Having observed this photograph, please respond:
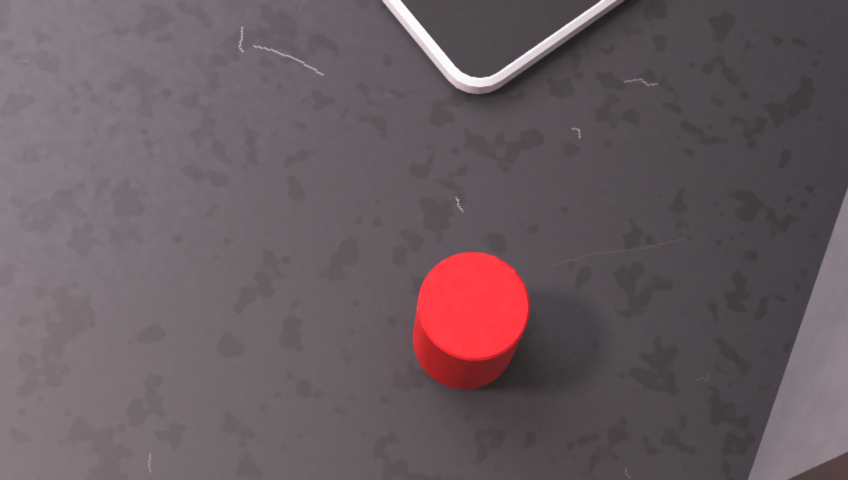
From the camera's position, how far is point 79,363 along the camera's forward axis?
1.201 ft

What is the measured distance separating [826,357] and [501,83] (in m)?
0.120

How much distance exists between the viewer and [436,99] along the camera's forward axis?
1.292 ft

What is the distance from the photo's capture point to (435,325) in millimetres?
336

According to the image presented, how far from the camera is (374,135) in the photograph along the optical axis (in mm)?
390

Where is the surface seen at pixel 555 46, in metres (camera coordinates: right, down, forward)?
(0.038, -0.056, 0.397)

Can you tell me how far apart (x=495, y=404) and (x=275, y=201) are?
8.3 cm

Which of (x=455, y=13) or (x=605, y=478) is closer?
(x=605, y=478)

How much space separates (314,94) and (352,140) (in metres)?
0.018

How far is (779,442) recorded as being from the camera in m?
0.346

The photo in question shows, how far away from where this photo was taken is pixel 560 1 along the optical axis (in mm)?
396

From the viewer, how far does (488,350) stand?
0.335 meters

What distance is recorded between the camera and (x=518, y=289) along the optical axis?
340 mm

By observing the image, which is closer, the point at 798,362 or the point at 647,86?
the point at 798,362

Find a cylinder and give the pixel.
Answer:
[469,319]

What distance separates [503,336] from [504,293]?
0.011 m

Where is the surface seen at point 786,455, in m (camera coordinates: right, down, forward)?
(0.088, 0.052, 0.334)
